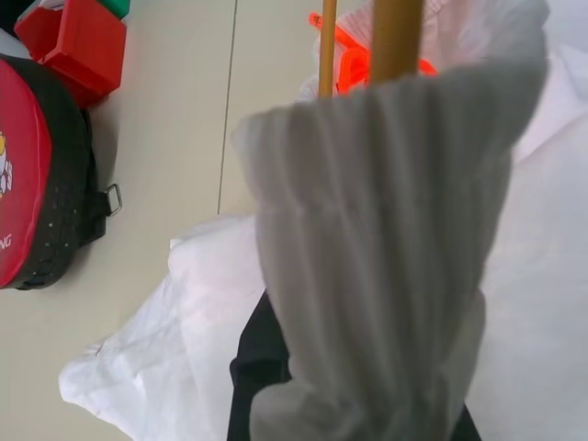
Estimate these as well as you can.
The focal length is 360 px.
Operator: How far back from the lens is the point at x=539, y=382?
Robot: 170mm
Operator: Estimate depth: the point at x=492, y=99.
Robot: 73mm
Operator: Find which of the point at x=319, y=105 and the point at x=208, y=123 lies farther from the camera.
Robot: the point at x=208, y=123
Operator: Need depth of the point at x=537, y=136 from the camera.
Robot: 186mm
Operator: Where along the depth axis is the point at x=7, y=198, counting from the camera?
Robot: 342mm
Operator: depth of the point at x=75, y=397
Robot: 247mm
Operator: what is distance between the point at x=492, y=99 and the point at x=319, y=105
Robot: 36mm
